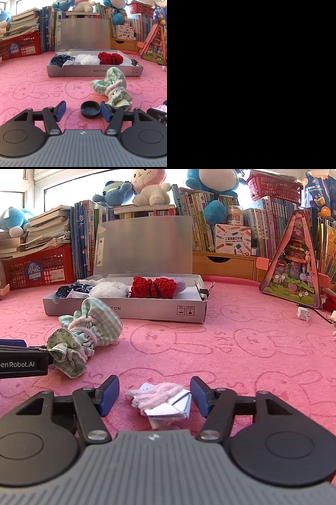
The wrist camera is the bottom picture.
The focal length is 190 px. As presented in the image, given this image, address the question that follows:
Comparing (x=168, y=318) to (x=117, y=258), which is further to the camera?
(x=117, y=258)

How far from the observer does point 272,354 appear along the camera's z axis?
8.53 inches

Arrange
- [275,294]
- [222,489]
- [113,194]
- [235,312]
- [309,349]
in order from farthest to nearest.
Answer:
[113,194] > [275,294] > [235,312] > [309,349] > [222,489]

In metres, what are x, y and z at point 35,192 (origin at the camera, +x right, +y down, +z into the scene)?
(-0.681, -0.771, 0.608)

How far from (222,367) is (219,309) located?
0.580 ft

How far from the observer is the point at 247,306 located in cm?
36.7

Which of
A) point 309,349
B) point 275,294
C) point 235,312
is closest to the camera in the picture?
point 309,349

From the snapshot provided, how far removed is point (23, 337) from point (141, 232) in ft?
1.510

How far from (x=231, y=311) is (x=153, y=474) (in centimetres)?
33.5

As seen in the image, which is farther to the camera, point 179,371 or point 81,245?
point 81,245

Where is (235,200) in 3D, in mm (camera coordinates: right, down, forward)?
(242, -461, 505)

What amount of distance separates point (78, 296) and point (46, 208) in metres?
0.833

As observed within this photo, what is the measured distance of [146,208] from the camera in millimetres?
517

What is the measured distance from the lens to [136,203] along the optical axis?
54.2cm

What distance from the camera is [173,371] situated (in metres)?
0.193

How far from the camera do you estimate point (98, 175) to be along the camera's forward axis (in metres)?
0.602

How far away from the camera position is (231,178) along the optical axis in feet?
1.571

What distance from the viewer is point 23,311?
0.349m

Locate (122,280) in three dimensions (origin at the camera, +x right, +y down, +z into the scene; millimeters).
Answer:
(-122, -152, 493)

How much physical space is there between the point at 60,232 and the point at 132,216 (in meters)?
0.249

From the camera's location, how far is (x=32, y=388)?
0.505ft

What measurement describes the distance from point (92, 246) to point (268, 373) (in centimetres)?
63.0

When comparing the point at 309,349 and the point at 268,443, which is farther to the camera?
the point at 309,349
